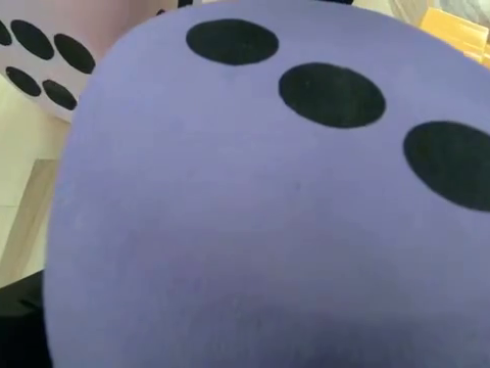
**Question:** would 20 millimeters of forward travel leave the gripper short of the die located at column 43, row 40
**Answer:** Yep

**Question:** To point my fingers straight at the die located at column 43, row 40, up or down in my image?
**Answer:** Up

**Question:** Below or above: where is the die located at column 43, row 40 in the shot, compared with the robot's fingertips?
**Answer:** Above

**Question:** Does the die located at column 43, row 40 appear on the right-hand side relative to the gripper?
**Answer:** Nope

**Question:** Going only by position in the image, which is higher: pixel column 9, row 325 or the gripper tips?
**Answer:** The gripper tips

